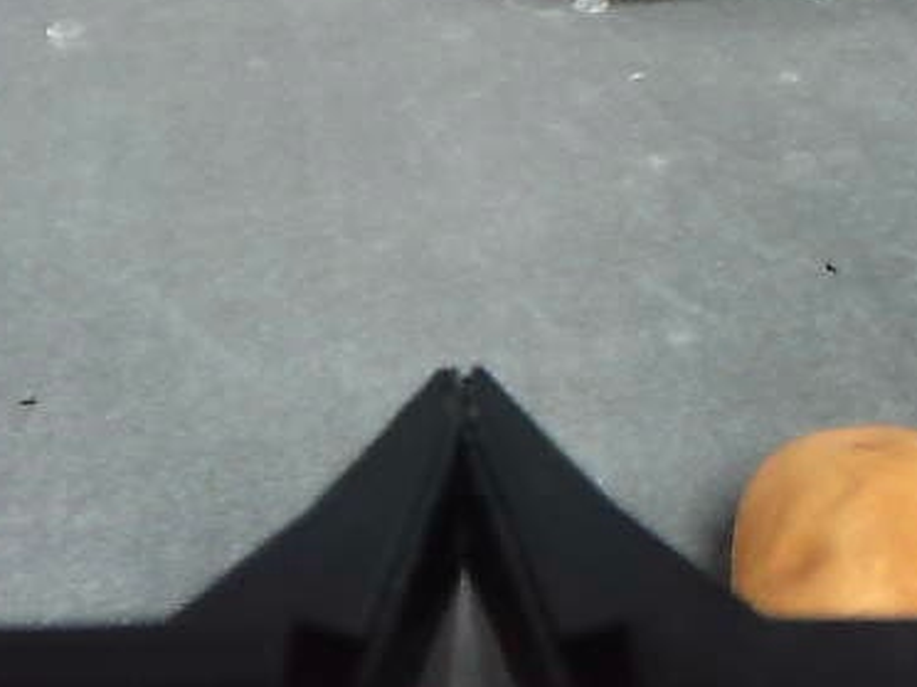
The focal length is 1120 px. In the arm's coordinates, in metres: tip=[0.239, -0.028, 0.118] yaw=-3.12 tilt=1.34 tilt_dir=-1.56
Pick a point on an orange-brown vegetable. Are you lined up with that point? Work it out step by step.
Orange-brown vegetable: at (913, 525)
Going straight down, the gripper lands: below the image
Offset right in the image ≈ 0.073 m
Offset up in the image ≈ 0.033 m
Image right, in the arm's axes = (cos(yaw), sin(yaw)) = (cos(-3.12), sin(-3.12)) = (-1.000, -0.022)
Image up, in the arm's axes = (-sin(yaw), cos(yaw)) = (0.022, -1.000)
Move = offset right × image right + offset up × image up = 0.073 × (-1.000, -0.022) + 0.033 × (0.022, -1.000) = (-0.072, -0.035) m
Goal = tip + move = (0.239, -0.028) + (-0.072, -0.035) = (0.167, -0.063) m
Length of the move = √((-0.072)² + (-0.035)²) = 0.080 m
Lined up (within 0.02 m)? 0.080 ≥ 0.02, so no
